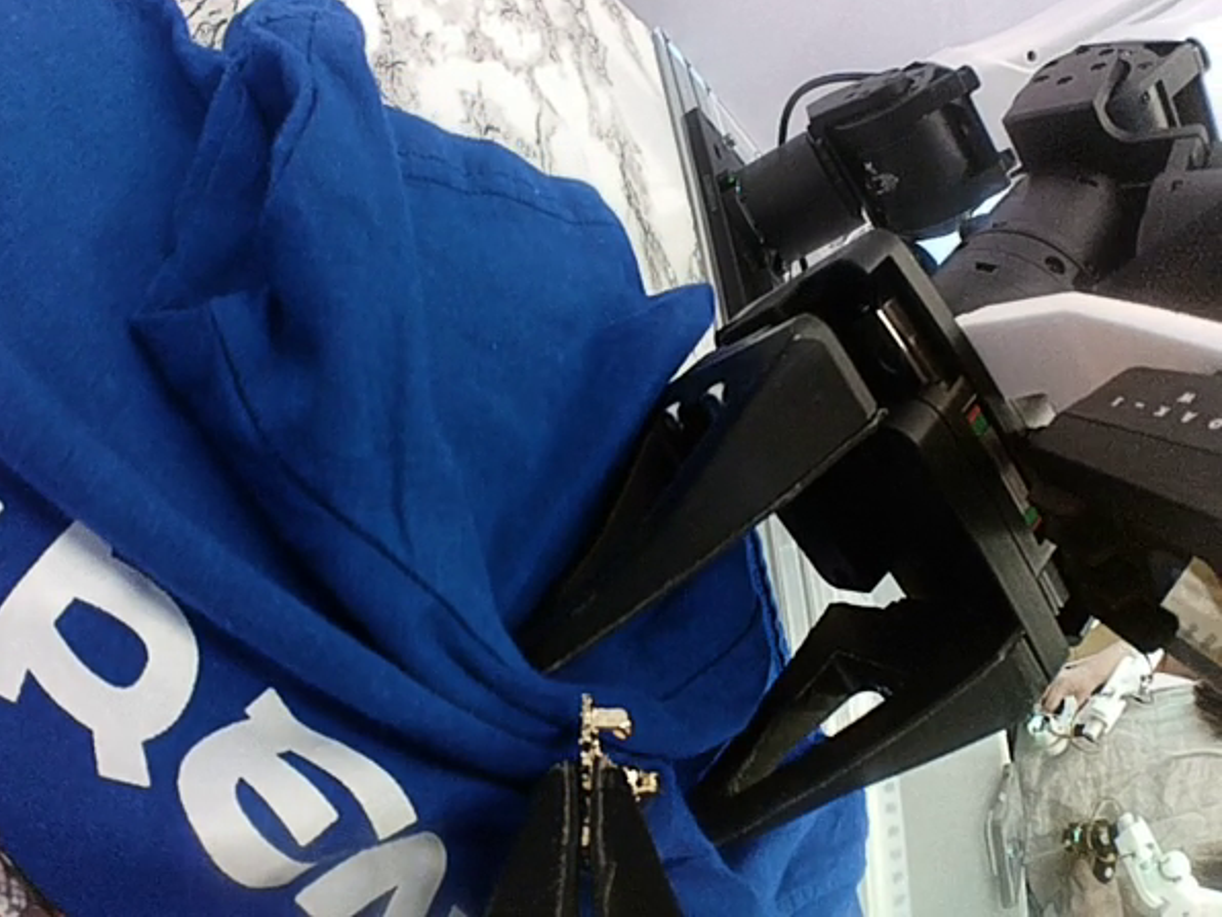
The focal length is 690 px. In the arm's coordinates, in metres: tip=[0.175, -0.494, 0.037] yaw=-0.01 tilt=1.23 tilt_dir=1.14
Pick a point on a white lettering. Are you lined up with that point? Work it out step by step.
White lettering: at (21, 645)
Where the gripper would land, going straight down: (488, 804)
Error right in the image ≈ -0.076 m
Error up in the image ≈ 0.006 m
Image right, in the arm's axes = (cos(yaw), sin(yaw)) = (cos(-0.01), sin(-0.01)) = (1.000, -0.010)
Image up, in the arm's axes = (-sin(yaw), cos(yaw)) = (0.010, 1.000)
Move = error right * image right + error up * image up = -0.076 * (1.000, -0.010) + 0.006 * (0.010, 1.000) = (-0.076, 0.007) m
New position = tip + move = (0.175, -0.494) + (-0.076, 0.007) = (0.099, -0.487) m
Distance to move = sqrt((-0.076)^2 + 0.007^2) = 0.076 m
Lined up (within 0.02 m)? 0.076 >= 0.02, so no
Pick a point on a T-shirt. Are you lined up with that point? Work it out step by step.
T-shirt: at (290, 378)
Where the gripper would land, going straight down: (488, 804)
Error right in the image ≈ -0.054 m
Error up in the image ≈ 0.048 m
Image right, in the arm's axes = (cos(yaw), sin(yaw)) = (cos(-0.01), sin(-0.01)) = (1.000, -0.010)
Image up, in the arm's axes = (-sin(yaw), cos(yaw)) = (0.010, 1.000)
Move = error right * image right + error up * image up = -0.054 * (1.000, -0.010) + 0.048 * (0.010, 1.000) = (-0.054, 0.049) m
New position = tip + move = (0.175, -0.494) + (-0.054, 0.049) = (0.121, -0.445) m
Distance to move = sqrt((-0.054)^2 + 0.049^2) = 0.073 m
Lined up (within 0.02 m)? 0.073 >= 0.02, so no
